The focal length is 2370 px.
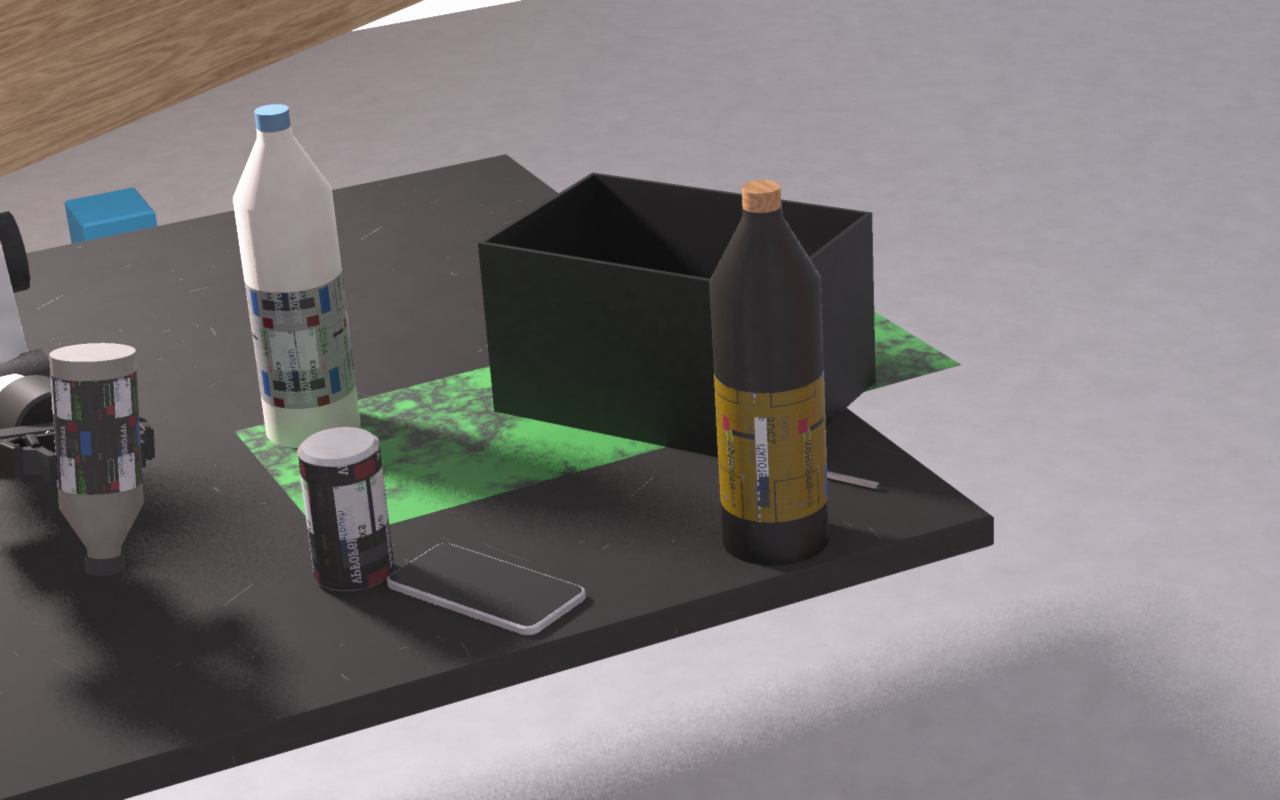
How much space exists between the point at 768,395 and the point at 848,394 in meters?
0.336

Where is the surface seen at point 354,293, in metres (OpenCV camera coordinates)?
(-0.303, -0.113, 2.517)

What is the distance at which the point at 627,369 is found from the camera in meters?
2.126

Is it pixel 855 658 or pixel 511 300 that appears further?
pixel 855 658

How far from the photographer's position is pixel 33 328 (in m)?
2.483

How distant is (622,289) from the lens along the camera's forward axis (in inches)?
82.40

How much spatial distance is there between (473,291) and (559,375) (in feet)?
1.179

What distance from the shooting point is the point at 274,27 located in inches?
253.56

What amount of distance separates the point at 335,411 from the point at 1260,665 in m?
1.754

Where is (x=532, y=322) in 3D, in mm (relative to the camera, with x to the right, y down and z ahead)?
(-98, -71, 2161)

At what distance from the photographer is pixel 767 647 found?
3553 millimetres

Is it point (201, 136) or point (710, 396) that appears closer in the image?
point (710, 396)

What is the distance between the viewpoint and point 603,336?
6.972 ft

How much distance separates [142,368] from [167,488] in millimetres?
280

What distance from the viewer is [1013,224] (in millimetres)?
5051

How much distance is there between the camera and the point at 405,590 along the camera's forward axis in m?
1.921

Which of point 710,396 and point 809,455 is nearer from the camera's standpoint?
point 809,455
